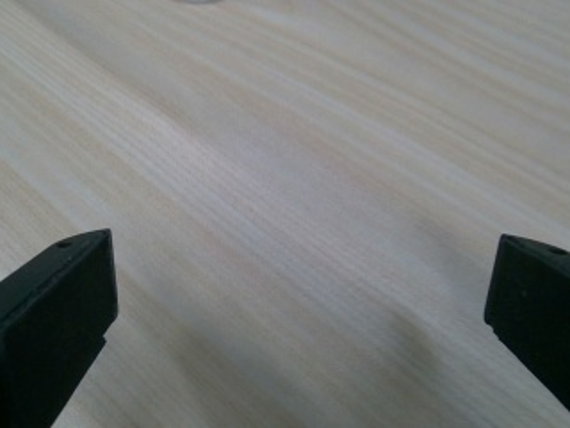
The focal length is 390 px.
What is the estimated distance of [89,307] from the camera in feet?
0.240

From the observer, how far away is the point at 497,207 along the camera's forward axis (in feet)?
0.454

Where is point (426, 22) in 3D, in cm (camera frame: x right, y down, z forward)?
(6.3, -8.5, 17.6)

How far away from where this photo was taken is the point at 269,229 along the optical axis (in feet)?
0.424

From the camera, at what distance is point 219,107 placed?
14.9cm

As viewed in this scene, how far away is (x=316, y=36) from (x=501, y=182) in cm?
9.5

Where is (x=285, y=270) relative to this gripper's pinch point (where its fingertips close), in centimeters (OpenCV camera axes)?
(-0.2, 1.1, 1.1)

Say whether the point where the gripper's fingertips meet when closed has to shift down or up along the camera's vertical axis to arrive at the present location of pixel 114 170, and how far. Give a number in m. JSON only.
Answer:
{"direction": "up", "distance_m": 0.022}

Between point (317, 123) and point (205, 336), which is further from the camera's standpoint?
point (317, 123)

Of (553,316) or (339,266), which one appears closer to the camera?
(553,316)

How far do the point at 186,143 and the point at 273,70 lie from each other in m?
0.049

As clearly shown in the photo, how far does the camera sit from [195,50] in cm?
16.1

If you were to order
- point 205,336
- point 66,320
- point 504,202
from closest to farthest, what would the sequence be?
1. point 66,320
2. point 205,336
3. point 504,202

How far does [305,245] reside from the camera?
0.128 meters

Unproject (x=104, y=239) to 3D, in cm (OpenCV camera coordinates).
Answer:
(-3.7, 0.5, 7.8)

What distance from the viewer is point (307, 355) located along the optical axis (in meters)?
0.114

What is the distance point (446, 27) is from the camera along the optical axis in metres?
0.175

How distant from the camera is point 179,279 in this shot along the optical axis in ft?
0.395

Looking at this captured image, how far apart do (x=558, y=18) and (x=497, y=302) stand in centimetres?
16.1

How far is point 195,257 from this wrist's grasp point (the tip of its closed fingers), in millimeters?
34

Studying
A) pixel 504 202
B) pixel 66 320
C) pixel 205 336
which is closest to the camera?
pixel 66 320

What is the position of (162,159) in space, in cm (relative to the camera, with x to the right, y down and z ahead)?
(-4.4, -2.0, 13.8)

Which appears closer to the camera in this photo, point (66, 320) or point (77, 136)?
point (66, 320)

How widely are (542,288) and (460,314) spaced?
50mm

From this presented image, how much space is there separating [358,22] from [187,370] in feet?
0.514

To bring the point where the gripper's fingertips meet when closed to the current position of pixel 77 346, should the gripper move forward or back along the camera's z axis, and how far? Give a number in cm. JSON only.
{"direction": "back", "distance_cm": 4.3}

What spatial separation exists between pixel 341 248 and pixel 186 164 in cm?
6.2
